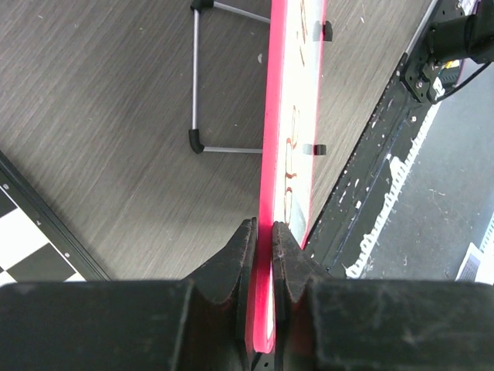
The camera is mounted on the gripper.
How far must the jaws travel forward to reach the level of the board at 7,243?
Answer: 49 mm along the approach axis.
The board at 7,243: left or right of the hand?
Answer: Looks like left.
